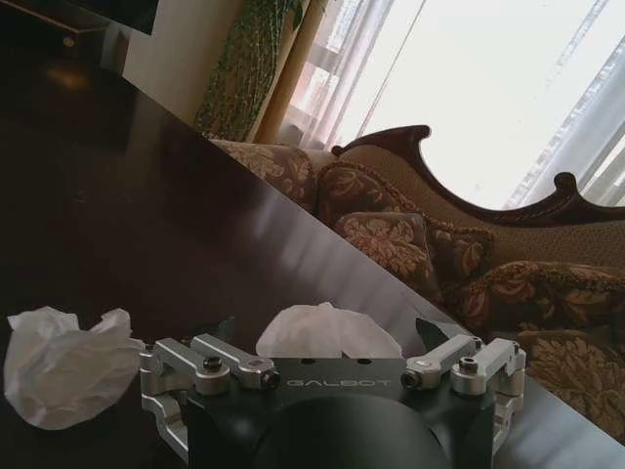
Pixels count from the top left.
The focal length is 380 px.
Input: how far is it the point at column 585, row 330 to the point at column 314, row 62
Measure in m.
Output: 2.14 meters
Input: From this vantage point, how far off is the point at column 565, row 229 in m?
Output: 1.32 meters
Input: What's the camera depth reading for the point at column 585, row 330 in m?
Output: 1.07 meters
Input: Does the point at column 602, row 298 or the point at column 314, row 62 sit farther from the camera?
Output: the point at column 314, row 62
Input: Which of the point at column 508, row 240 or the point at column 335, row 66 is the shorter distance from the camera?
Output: the point at column 508, row 240
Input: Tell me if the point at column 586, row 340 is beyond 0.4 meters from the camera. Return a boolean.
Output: true
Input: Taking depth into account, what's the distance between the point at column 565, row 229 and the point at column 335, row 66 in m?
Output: 1.68 meters
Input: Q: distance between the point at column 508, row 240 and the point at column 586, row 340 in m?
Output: 0.45 meters
